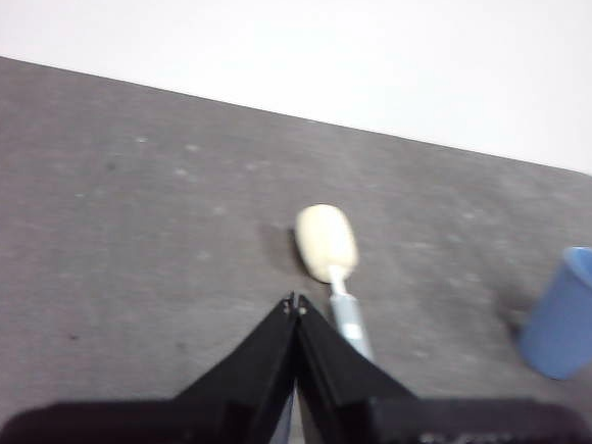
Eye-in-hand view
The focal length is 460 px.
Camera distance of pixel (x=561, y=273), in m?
0.426 meters.
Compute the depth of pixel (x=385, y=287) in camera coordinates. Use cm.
48.1 centimeters.
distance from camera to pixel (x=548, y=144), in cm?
98.9 centimeters.
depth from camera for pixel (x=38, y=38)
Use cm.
65.4 centimeters.
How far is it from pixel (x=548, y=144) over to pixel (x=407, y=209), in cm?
52.9 centimeters.
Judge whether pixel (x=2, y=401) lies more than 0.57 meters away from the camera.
No.
